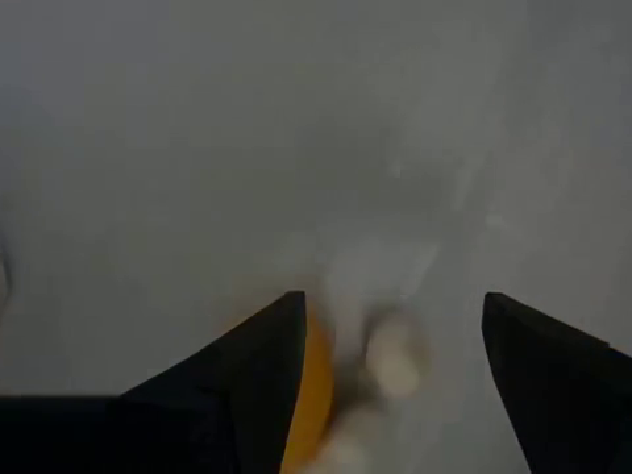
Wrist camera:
- Looking from the camera, how much further away is the spot at pixel (x=253, y=120) than the spot at pixel (x=244, y=441)? Give it in cm.
- 14 cm more distance.
- How much more distant from the viewpoint is the spot at pixel (x=45, y=291) than the orange fruit seen at (x=316, y=382)? Give it in cm.
- Something like 3 cm.
- Looking at this photo, what's the depth of the spot at pixel (x=285, y=377)? Give it in cm.
- Looks like 8 cm.
- Find the depth of the spot at pixel (x=175, y=102). Give it in cm.
- Estimated at 20 cm.
- Estimate the distance between the camera and the spot at pixel (x=485, y=281). Give it in cm.
- Roughly 21 cm from the viewpoint.
- Range to the spot at pixel (x=537, y=269)? Give it in cm.
- Roughly 21 cm.
- What's the distance between the spot at pixel (x=244, y=441) and the spot at pixel (x=175, y=102)? Give it in cm.
- I get 17 cm.
